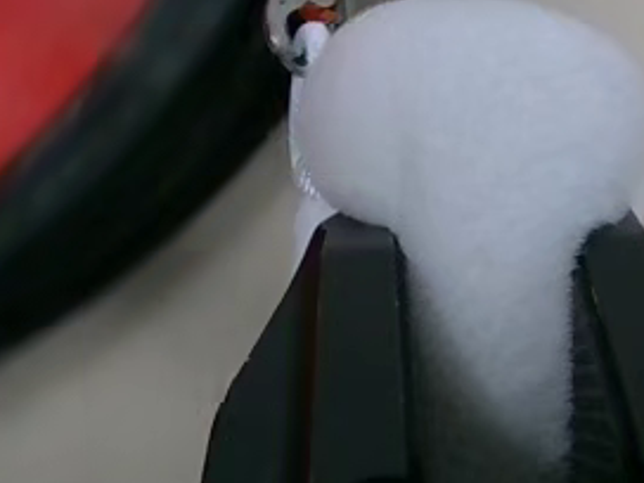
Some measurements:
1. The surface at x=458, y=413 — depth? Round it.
~3 in
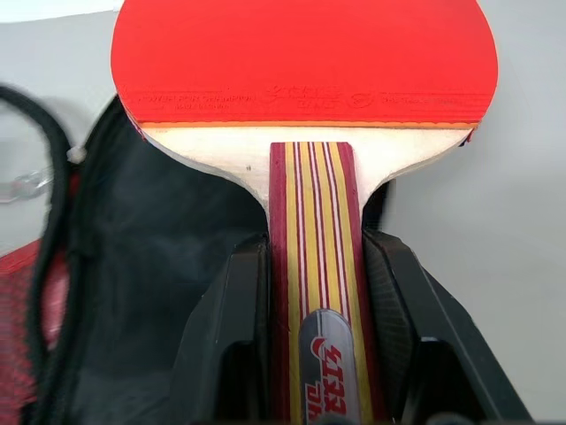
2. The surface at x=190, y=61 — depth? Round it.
~5 in
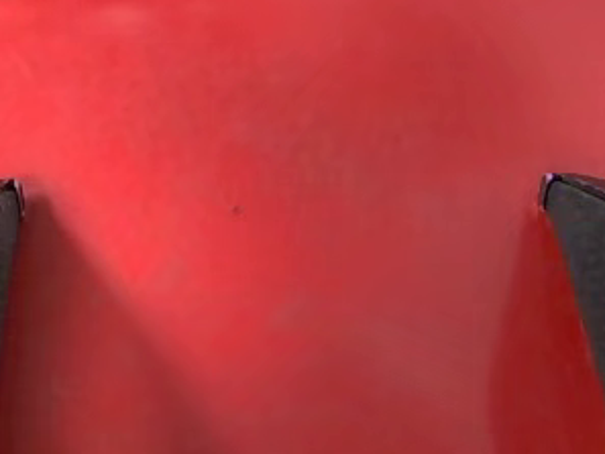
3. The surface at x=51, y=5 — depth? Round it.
~4 in
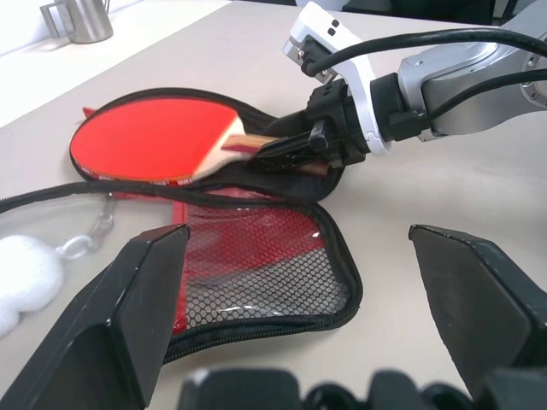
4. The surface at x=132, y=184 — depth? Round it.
~11 in
